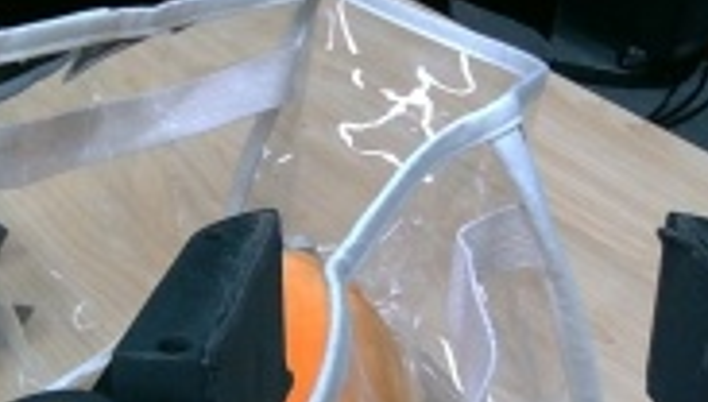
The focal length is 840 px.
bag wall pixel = (435, 152)
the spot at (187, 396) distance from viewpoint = 73 mm
